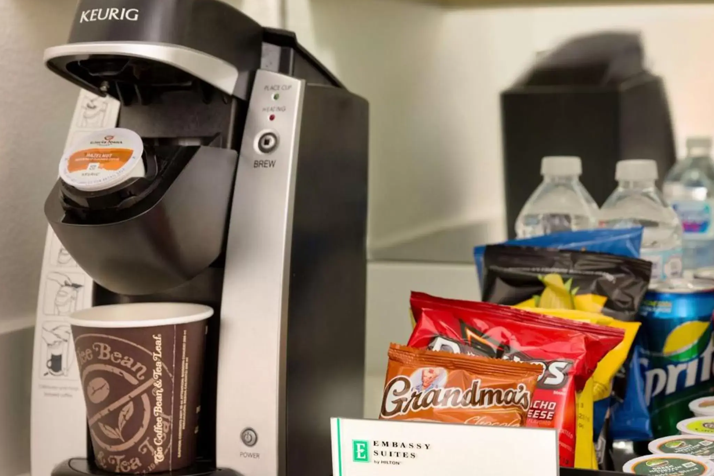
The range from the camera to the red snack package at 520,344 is 36.1 in.
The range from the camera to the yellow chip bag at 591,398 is 36.1 in.
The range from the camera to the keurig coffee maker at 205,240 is 36.1 in.
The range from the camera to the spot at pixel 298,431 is 37.5 in.
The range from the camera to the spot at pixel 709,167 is 51.7 in.
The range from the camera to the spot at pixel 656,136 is 52.0 in.
